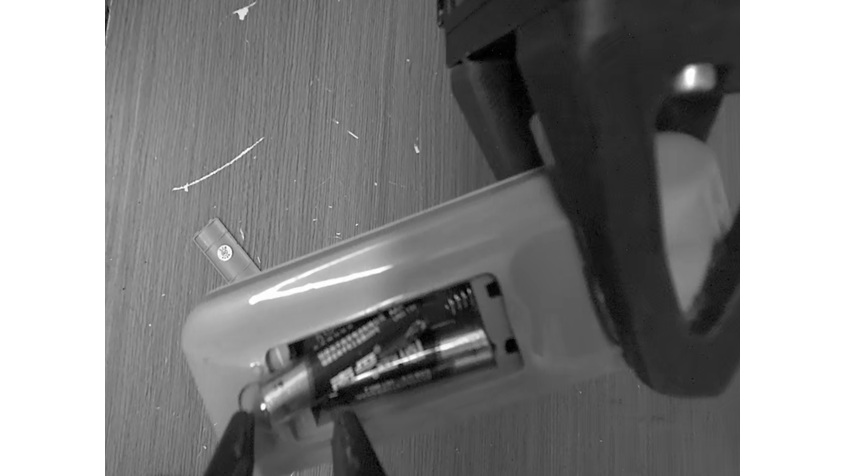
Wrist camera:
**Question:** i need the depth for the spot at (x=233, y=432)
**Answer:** 3.2 inches from the camera.

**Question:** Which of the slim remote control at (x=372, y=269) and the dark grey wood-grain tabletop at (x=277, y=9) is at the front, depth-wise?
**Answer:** The slim remote control is nearer the lens.

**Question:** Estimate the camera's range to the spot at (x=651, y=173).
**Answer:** About 3.6 inches.

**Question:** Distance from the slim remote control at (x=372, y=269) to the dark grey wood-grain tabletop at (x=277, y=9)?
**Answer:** About 11.6 inches, straight-line.

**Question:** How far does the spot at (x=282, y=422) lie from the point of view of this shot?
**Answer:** About 4.0 inches from the camera.

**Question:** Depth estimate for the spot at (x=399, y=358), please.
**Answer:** I'd estimate 4.2 inches.

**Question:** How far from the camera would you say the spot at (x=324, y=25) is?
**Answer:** Its depth is about 12.9 inches.

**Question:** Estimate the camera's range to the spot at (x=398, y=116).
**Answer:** I'd say 14.2 inches.

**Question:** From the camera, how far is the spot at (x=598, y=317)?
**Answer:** It's about 4.5 inches away.

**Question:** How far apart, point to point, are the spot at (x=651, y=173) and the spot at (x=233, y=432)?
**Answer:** Looks like 3.6 inches.

